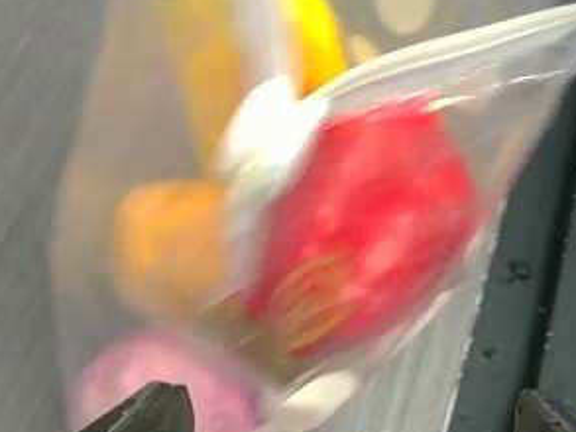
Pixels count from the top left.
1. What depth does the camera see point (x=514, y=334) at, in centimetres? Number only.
41.5
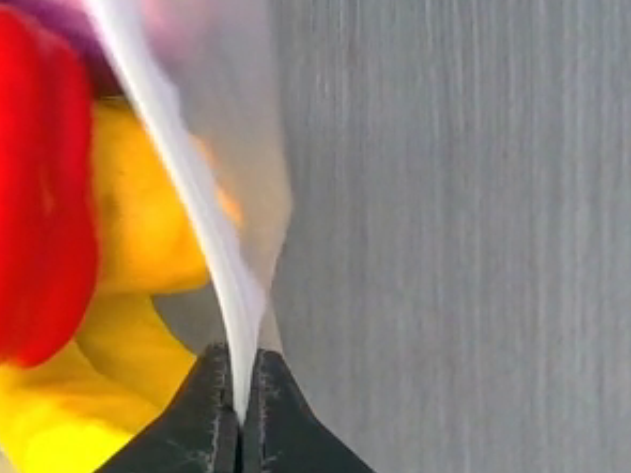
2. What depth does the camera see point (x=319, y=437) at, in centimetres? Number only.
10.0
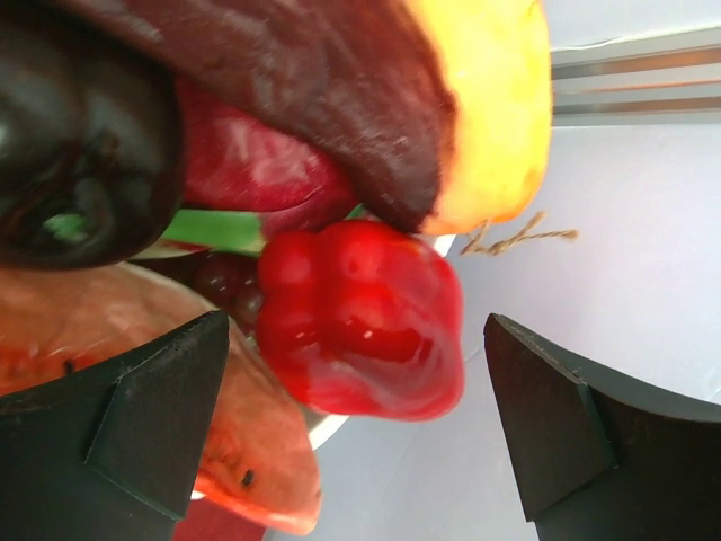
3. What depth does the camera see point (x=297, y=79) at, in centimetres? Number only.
11.2
